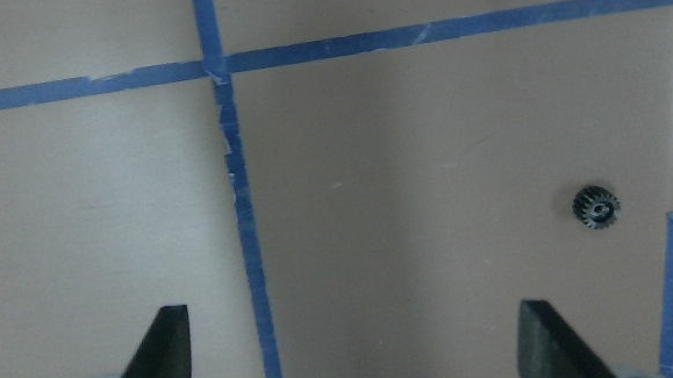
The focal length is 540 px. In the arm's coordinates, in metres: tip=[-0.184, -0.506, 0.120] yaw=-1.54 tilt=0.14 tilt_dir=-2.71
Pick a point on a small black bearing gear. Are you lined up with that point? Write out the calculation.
Small black bearing gear: at (596, 206)
Spot straight below the gripper: (319, 169)
Offset right in the picture ≈ 0.153 m
Offset up in the picture ≈ -0.027 m
Picture right, in the arm's axes = (cos(yaw), sin(yaw)) = (cos(-1.54), sin(-1.54)) = (0.031, -1.000)
Picture up, in the arm's axes = (-sin(yaw), cos(yaw)) = (1.000, 0.031)
Move = offset right × picture right + offset up × picture up = 0.153 × (0.031, -1.000) + (-0.027) × (1.000, 0.031) = (-0.022, -0.154) m
Target = tip + move = (-0.184, -0.506) + (-0.022, -0.154) = (-0.206, -0.660) m
Distance to move = √((-0.022)² + (-0.154)²) = 0.156 m
Lined up (within 0.02 m)? 0.156 ≥ 0.02, so no
